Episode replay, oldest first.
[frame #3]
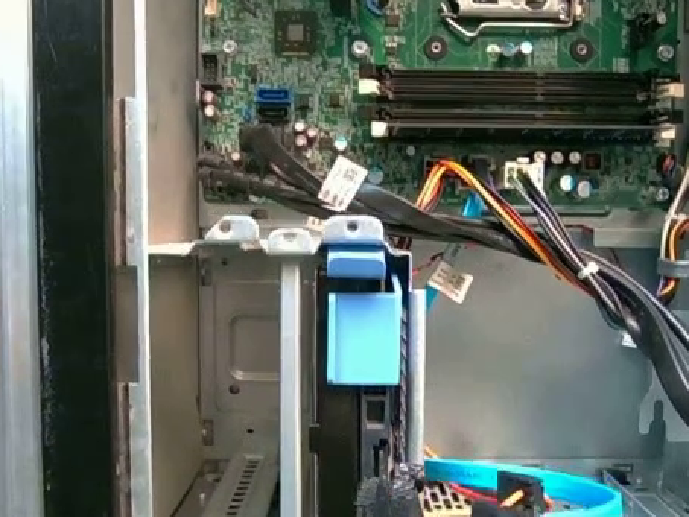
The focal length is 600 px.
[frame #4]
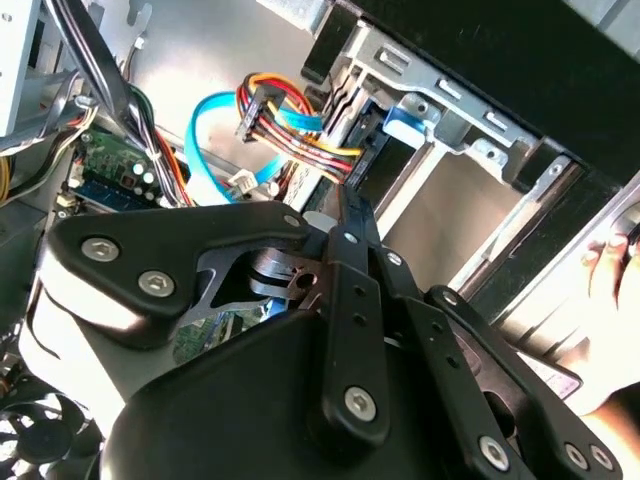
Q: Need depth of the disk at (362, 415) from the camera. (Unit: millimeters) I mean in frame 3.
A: about 177 mm
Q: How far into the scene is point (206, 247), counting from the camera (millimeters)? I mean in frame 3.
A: about 177 mm
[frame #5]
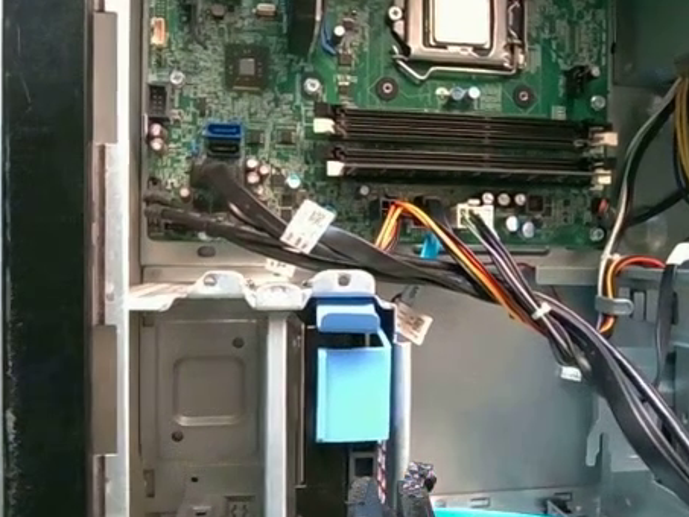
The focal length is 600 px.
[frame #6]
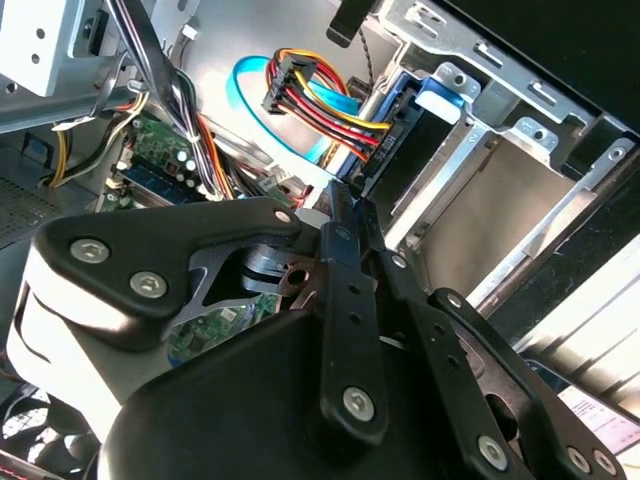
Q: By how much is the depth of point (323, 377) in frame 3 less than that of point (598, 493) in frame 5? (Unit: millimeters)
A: 165 mm
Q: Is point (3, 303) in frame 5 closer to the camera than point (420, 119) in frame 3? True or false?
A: true
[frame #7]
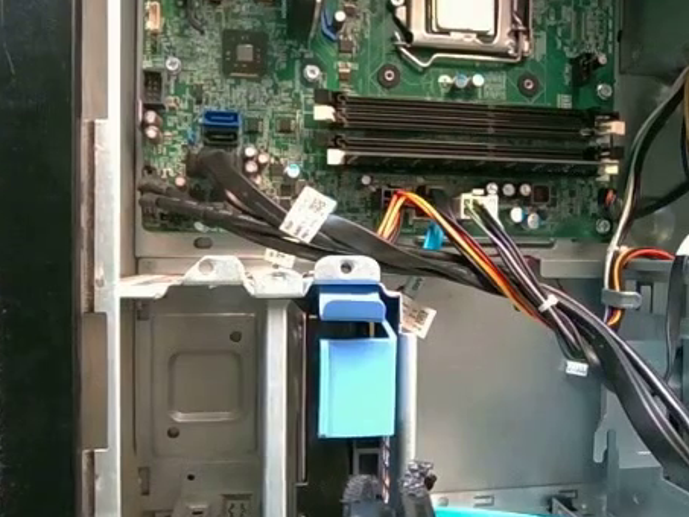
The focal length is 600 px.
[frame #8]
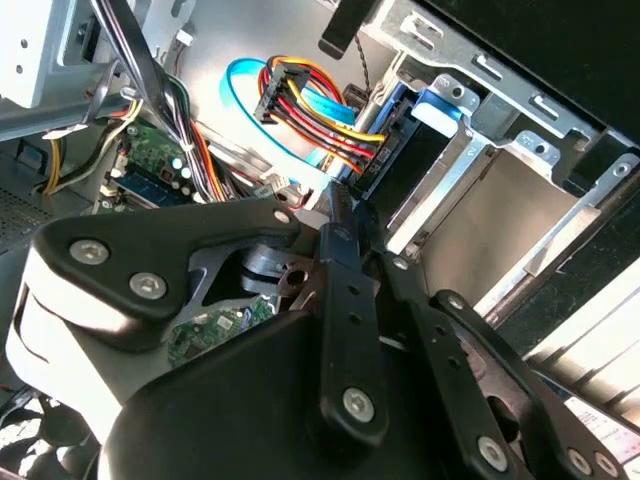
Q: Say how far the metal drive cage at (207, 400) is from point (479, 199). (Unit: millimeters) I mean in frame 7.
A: about 168 mm
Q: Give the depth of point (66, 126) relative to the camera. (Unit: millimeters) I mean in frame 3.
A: about 152 mm
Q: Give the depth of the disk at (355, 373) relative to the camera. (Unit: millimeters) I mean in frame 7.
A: about 158 mm
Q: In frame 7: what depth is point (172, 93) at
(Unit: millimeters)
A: about 284 mm
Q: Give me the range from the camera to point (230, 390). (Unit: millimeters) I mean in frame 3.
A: about 328 mm
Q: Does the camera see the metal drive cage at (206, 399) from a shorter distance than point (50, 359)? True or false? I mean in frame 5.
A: false
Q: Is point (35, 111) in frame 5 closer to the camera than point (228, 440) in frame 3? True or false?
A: true
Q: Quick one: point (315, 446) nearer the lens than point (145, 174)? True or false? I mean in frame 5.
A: true
